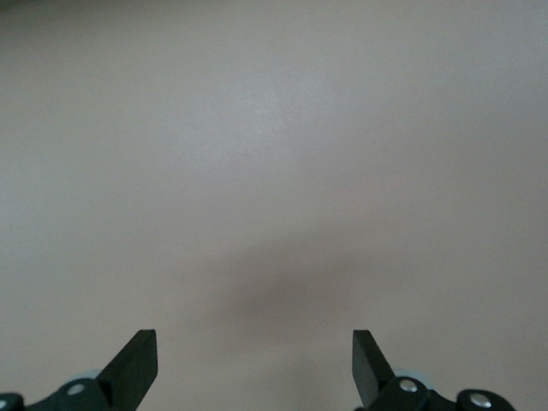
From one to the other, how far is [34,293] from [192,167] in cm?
37.0

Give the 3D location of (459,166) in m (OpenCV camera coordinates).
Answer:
(0.310, -0.072, 0.559)

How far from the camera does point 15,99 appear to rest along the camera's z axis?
56.0cm

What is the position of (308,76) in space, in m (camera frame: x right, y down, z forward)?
(0.053, -0.219, 0.547)

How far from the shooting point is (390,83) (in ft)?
1.79

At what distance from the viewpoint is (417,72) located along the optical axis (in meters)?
0.54

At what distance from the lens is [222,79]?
1.810 feet

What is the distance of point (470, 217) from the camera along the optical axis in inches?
22.34

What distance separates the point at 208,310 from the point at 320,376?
238mm

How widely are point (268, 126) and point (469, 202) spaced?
36.8 cm

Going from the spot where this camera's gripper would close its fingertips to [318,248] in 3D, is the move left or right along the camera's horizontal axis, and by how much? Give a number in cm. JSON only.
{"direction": "right", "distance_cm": 8.3}

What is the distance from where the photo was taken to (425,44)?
53.6cm

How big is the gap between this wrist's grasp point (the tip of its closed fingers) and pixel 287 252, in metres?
0.42

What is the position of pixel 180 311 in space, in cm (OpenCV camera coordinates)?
(-17.4, 18.4, 59.7)

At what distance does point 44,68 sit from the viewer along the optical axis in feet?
1.82

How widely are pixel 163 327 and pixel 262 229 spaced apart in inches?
10.03

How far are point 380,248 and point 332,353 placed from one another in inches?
8.24

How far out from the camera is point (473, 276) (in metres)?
0.58

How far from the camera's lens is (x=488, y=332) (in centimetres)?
58.5

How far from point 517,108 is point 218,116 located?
49.7 centimetres

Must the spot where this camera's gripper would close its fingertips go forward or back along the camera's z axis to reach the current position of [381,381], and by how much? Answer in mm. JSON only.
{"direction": "back", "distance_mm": 51}

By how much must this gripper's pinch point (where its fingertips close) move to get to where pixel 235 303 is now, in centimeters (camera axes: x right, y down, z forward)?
(-6.4, 10.7, 43.1)
